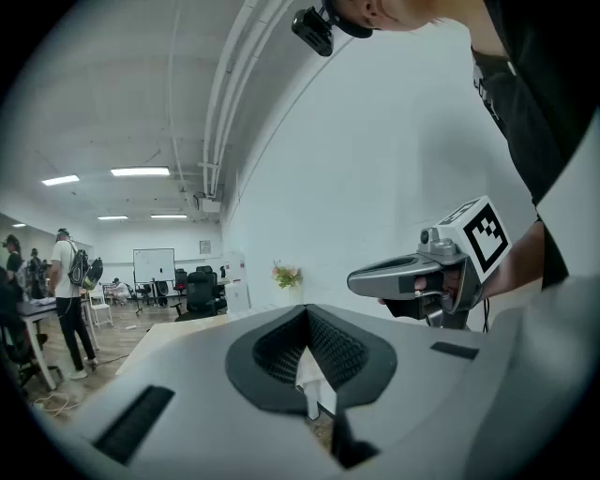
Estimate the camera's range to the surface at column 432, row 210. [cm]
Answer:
24.2 centimetres
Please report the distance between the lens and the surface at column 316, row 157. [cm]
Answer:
55.4 centimetres
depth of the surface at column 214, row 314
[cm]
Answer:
150.5 centimetres
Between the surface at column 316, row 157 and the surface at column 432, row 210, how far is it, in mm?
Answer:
480 millimetres
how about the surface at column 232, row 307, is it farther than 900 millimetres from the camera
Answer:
yes
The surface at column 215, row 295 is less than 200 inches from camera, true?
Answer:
yes
